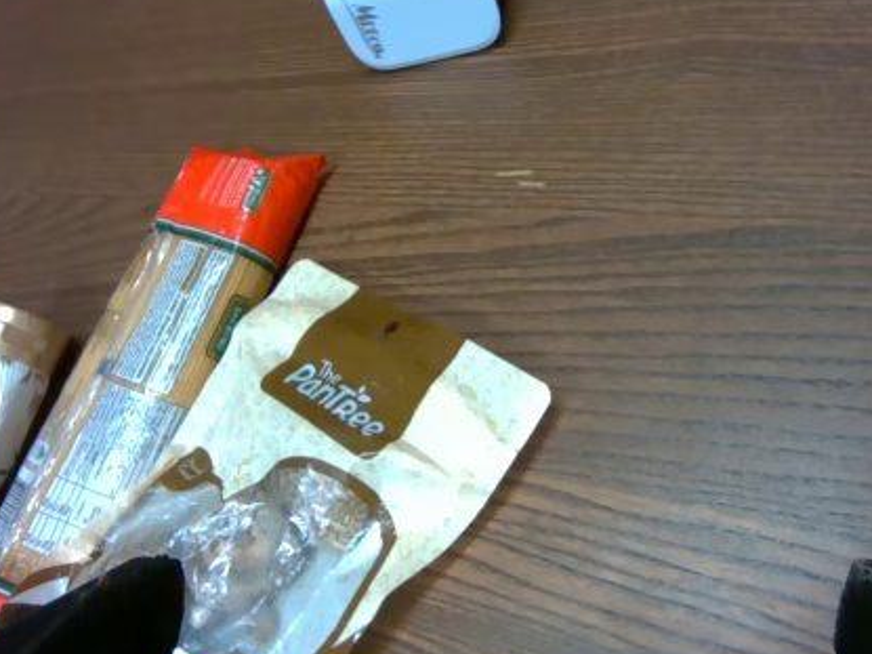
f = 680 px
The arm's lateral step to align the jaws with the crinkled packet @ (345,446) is 6.6 cm left.
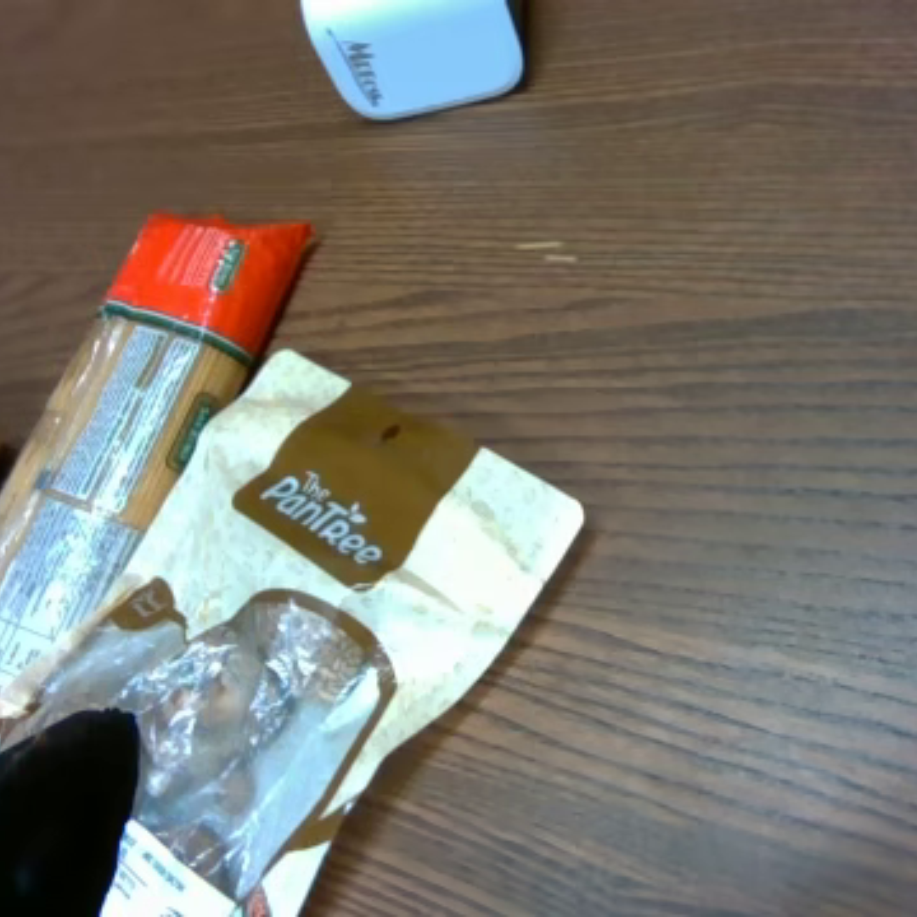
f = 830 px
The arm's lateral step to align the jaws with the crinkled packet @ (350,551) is 6.1 cm left.
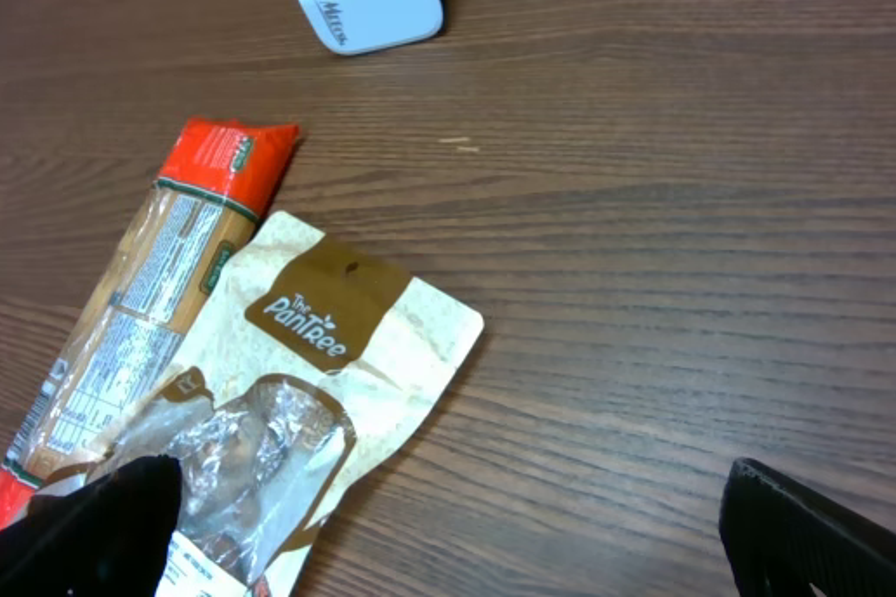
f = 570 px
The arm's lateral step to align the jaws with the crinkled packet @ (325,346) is 6.1 cm left.
